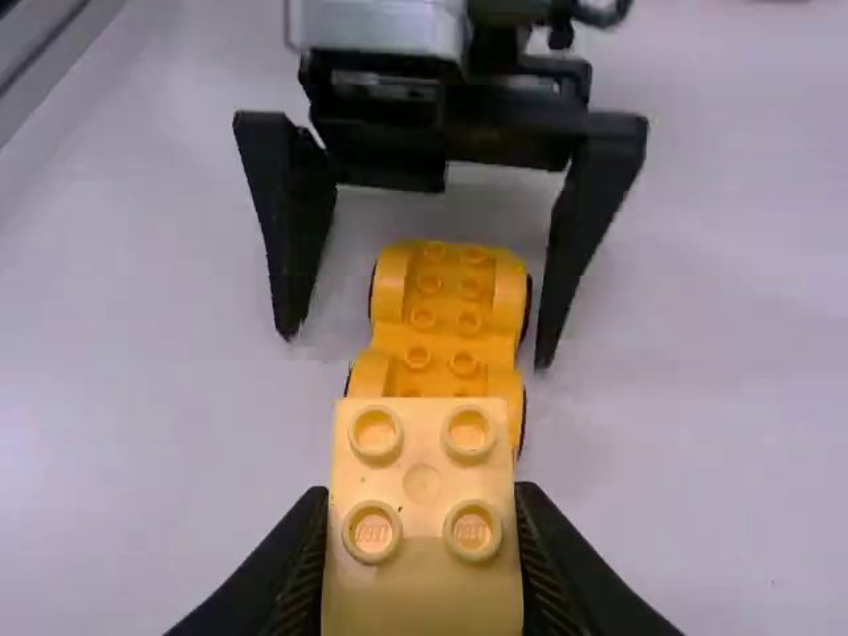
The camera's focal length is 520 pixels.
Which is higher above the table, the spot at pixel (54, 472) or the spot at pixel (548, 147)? the spot at pixel (548, 147)
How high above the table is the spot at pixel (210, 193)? 0 millimeters
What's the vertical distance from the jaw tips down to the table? 81 millimeters
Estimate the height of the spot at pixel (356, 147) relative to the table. 45 millimeters
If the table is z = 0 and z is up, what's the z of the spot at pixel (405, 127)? 64 millimeters
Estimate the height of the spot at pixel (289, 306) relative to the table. 21 millimeters
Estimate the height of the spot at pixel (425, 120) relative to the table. 69 millimeters
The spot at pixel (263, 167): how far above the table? 59 millimeters
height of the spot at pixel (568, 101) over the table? 78 millimeters
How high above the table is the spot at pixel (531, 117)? 76 millimeters
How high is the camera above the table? 180 millimeters
